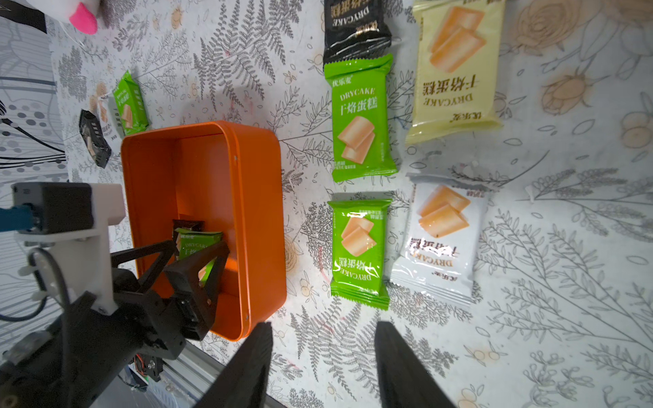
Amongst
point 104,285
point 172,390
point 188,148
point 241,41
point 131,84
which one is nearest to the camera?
point 104,285

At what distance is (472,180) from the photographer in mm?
153

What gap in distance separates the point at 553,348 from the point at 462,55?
0.179m

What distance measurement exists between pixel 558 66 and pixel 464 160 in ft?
0.207

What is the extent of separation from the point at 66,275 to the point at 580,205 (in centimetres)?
33.3

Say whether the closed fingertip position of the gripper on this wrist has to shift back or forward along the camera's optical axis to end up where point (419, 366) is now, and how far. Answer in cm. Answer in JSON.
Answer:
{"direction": "back", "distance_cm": 2.5}

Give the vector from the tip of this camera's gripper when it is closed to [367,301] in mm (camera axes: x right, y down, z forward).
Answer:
(36, 23, 90)

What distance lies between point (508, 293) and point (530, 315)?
16mm

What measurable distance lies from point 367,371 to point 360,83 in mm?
231

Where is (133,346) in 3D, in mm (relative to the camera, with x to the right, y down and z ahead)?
(-152, 106, 183)

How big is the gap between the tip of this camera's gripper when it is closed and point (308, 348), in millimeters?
174

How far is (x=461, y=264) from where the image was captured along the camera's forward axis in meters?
0.152

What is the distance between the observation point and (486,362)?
164mm

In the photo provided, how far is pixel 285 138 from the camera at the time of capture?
220 mm

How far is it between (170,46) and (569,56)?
37.7 cm

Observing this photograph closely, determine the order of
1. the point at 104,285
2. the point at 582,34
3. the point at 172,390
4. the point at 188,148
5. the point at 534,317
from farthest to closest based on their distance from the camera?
the point at 172,390
the point at 188,148
the point at 104,285
the point at 534,317
the point at 582,34

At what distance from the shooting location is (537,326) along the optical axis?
14.7 centimetres

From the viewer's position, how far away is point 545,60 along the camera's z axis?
0.129 meters

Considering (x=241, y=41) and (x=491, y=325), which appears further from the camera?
(x=241, y=41)

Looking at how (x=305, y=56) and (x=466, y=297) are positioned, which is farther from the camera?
(x=305, y=56)

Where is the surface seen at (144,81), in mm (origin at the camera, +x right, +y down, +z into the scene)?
(-252, -161, 321)

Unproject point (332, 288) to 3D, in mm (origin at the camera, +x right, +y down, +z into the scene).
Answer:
(9, 72, 208)

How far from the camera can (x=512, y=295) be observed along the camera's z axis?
0.496ft

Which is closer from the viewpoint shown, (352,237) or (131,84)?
(352,237)

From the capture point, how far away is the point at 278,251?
9.05 inches

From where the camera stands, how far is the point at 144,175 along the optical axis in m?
0.280

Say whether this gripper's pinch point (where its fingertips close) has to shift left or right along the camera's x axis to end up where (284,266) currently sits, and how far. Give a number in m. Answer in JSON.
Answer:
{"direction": "left", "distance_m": 0.041}
